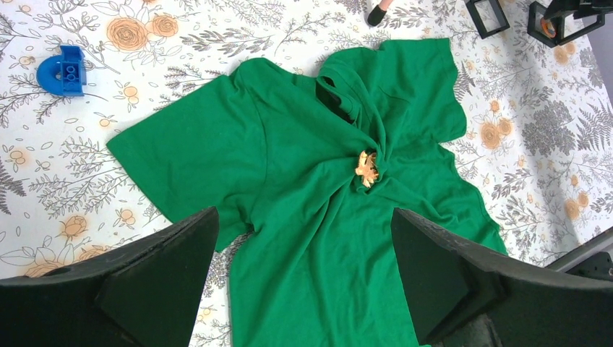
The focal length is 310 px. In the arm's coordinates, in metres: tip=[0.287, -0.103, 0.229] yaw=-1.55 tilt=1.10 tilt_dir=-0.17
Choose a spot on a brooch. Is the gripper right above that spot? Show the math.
Brooch: pixel (366, 171)
Spot straight below the gripper: (240, 227)
Offset right in the picture: about 0.145 m
Offset up in the picture: about 0.069 m
Picture right, in the arm's axes = (cos(yaw), sin(yaw)) = (cos(-1.55), sin(-1.55)) = (0.021, -1.000)
Picture up, in the arm's axes = (-sin(yaw), cos(yaw)) = (1.000, 0.021)
Move = offset right * picture right + offset up * picture up = 0.145 * (0.021, -1.000) + 0.069 * (1.000, 0.021) = (0.072, -0.144) m
Goal = tip + move = (0.287, -0.103) + (0.072, -0.144) = (0.359, -0.247) m
Distance to move = sqrt(0.072^2 + (-0.144)^2) = 0.161 m
Lined up (within 0.02 m)? 0.161 >= 0.02, so no
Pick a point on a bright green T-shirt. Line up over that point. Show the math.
Bright green T-shirt: pixel (249, 150)
Spot straight below the gripper: (240, 227)
Offset right in the picture: about 0.006 m
Offset up in the picture: about 0.088 m
Picture right, in the arm's axes = (cos(yaw), sin(yaw)) = (cos(-1.55), sin(-1.55)) = (0.021, -1.000)
Picture up, in the arm's axes = (-sin(yaw), cos(yaw)) = (1.000, 0.021)
Move = offset right * picture right + offset up * picture up = 0.006 * (0.021, -1.000) + 0.088 * (1.000, 0.021) = (0.088, -0.004) m
Goal = tip + move = (0.287, -0.103) + (0.088, -0.004) = (0.375, -0.107) m
Distance to move = sqrt(0.088^2 + (-0.004)^2) = 0.088 m
Already lined up (within 0.02 m)? 0.088 >= 0.02, so no
